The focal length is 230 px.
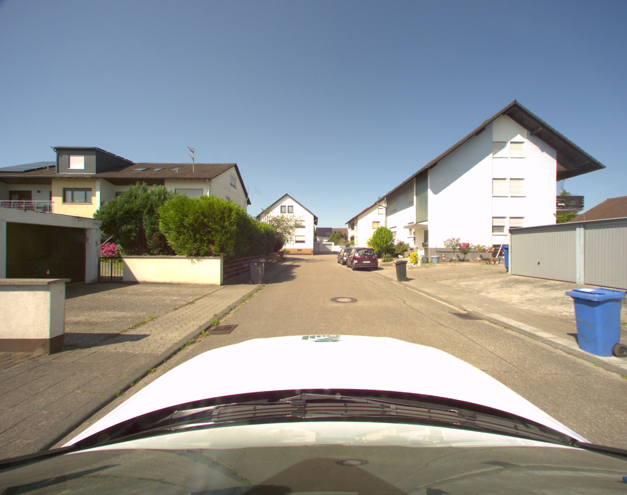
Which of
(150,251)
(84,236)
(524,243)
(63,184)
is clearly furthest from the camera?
(63,184)

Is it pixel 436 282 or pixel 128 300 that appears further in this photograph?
pixel 436 282

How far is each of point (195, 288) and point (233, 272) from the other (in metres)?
2.42

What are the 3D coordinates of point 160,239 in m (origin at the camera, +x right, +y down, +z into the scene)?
(-7.19, -0.30, 10.68)

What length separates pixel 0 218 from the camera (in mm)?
6463

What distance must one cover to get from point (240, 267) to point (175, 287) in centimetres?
346

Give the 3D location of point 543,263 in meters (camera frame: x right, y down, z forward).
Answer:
(8.76, 0.66, 9.13)

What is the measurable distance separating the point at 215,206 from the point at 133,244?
16.5 feet

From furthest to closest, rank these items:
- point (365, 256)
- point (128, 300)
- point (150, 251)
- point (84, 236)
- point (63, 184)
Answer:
point (63, 184) → point (365, 256) → point (150, 251) → point (84, 236) → point (128, 300)

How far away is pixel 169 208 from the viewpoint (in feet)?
31.3

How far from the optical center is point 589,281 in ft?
24.9

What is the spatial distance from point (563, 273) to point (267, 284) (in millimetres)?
10987

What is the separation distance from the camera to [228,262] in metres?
10.1

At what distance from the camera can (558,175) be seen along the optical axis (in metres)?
18.9

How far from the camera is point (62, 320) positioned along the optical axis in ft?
11.2

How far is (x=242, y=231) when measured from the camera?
10826 mm

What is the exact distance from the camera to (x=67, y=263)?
8463mm

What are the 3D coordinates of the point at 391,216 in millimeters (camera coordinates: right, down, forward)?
(8384, -3359, 26703)

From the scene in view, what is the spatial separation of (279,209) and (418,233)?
29887 mm

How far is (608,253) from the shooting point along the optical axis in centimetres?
711

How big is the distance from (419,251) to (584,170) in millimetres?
12795

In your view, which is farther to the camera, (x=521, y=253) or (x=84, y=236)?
(x=521, y=253)

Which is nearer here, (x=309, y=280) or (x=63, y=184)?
(x=309, y=280)
